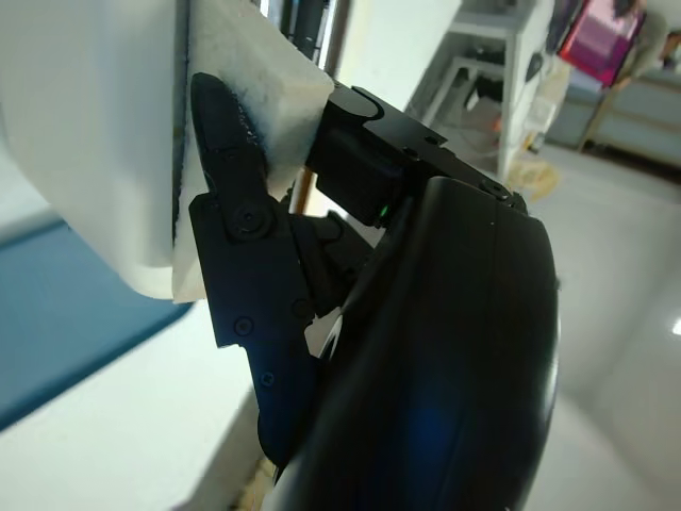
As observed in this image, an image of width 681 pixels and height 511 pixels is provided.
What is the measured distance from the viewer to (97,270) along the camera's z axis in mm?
313

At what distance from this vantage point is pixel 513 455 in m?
0.052

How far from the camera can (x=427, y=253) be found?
0.210ft

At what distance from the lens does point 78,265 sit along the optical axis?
11.65 inches

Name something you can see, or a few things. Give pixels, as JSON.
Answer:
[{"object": "bread", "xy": [241, 48]}]

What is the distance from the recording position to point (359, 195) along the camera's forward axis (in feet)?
0.332

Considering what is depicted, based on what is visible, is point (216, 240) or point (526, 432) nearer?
point (526, 432)

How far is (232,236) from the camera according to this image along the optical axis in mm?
76

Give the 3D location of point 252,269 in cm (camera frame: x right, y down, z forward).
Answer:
(-1.8, 0.5, 7.5)

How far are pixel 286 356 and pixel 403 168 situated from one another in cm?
6.2

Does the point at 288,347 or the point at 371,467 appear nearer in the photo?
the point at 371,467

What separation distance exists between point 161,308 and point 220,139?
37.4 cm

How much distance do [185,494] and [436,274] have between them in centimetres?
85.3

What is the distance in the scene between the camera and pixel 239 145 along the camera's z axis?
0.086m

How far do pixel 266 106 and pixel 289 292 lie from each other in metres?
0.056

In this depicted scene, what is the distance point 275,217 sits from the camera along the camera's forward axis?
0.259ft

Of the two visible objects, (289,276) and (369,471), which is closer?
(369,471)

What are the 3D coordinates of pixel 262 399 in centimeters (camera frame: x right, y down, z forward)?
(-1.5, 3.3, 7.0)
